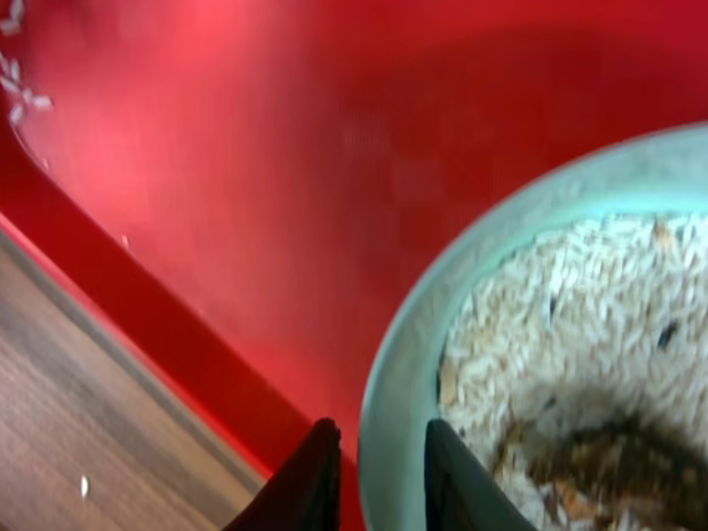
Test item: indicate whether the red tray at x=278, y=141 is located left or right of the gripper. For the red tray, it's left.
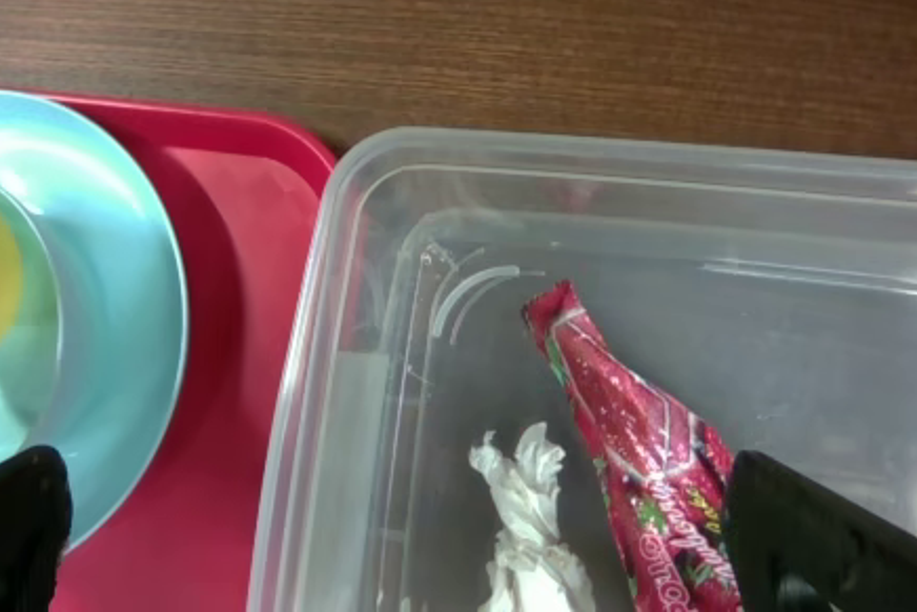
Test item: indicate whether the red wrapper is located left or right of the gripper. For the red wrapper, it's right.
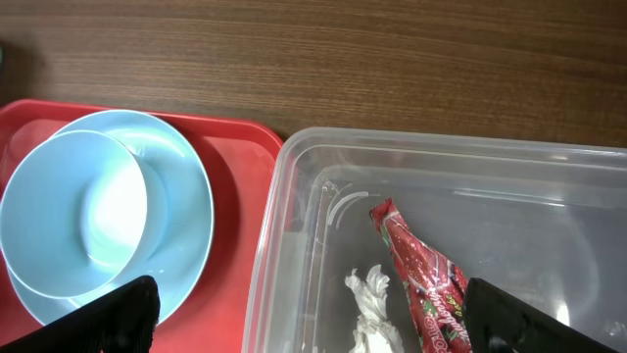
Test item: indicate whether the red wrapper is located left or right of the gripper. For the red wrapper, it's right.
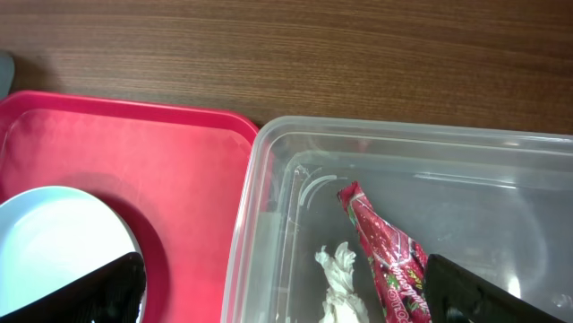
Test item: indicate whether the red tray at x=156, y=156 is located left or right of the gripper. For the red tray, it's left.
